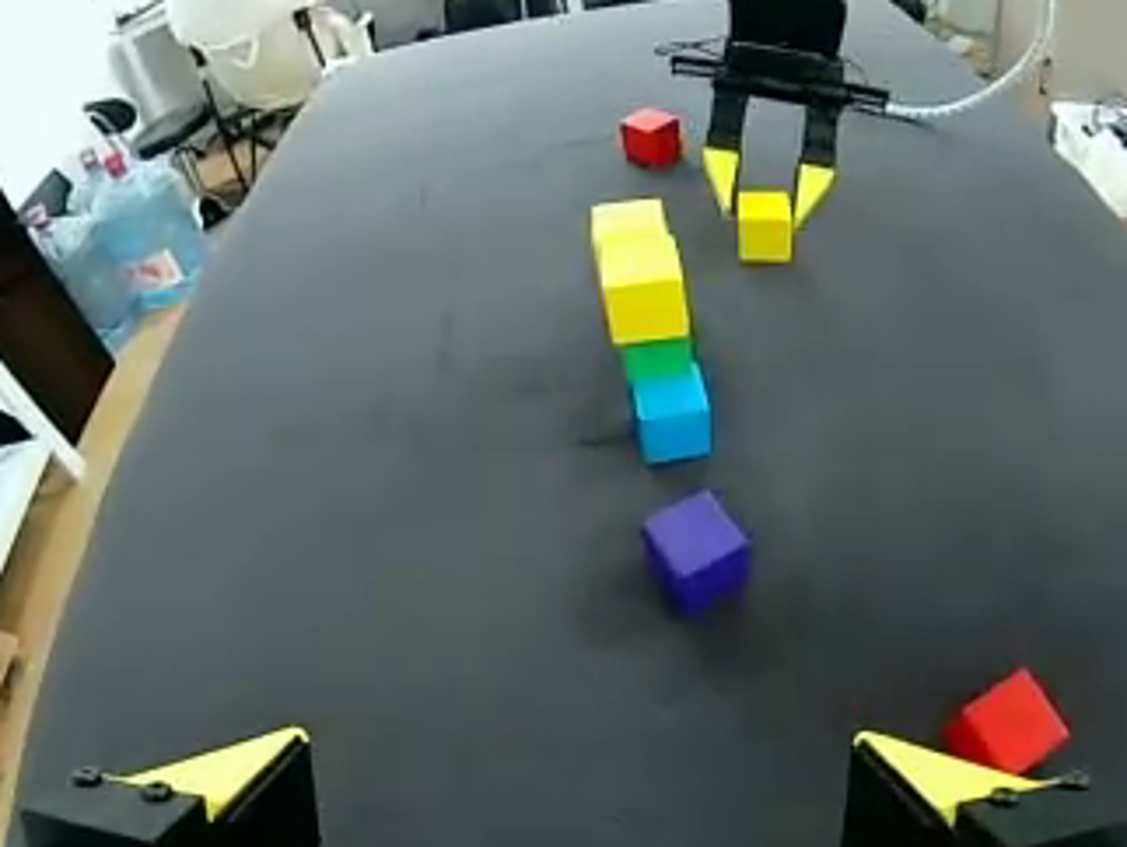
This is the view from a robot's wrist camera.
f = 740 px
Is the small purple cube near column 701, row 554 too wide for fingers limited to a 6 cm opening? Nope.
When the red cube near column 1006, row 729 is moved over to the blue cube near column 670, row 404, does it end up farther from the camera or closer to it? Farther.
Relative to the yellow cube near column 638, row 267, is the red cube near column 1006, row 729 on the left or the right in the image? Right.
If someone slid the blue cube near column 670, row 404 over to the small purple cube near column 701, row 554, would it travel up or down in the frame? Down.
If you use the red cube near column 1006, row 729 as a reference, is the blue cube near column 670, row 404 on the left or the right in the photo? Left.
To get the blue cube near column 670, row 404 onto the red cube near column 1006, row 729, is the required image direction down or up? Down.
